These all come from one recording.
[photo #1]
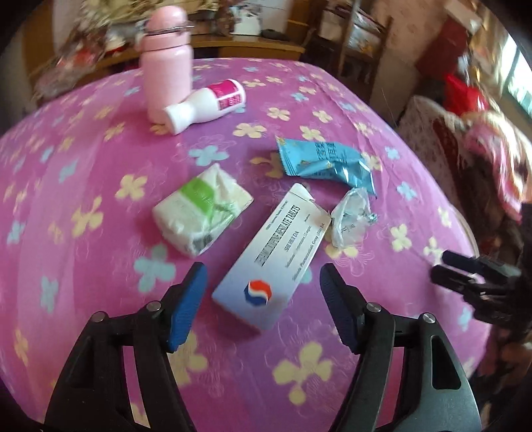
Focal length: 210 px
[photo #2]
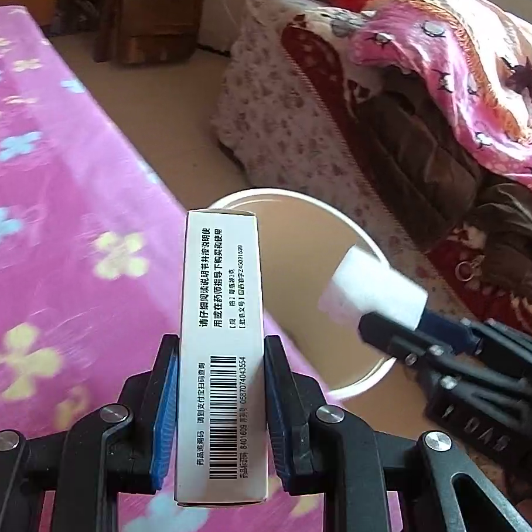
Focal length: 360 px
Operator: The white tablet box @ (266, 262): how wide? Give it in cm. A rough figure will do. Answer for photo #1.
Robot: 5 cm or so.
